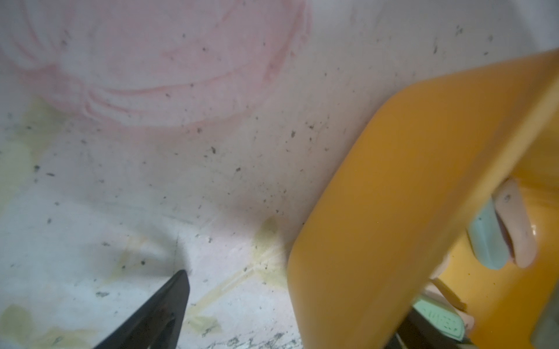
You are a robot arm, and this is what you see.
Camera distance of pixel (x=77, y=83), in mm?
70

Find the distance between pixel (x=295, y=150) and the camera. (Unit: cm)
9.9

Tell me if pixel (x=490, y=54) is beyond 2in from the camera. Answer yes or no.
Yes.

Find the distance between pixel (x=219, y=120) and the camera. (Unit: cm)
8.6

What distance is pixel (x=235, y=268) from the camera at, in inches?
4.2

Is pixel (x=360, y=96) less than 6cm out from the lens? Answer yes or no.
No.

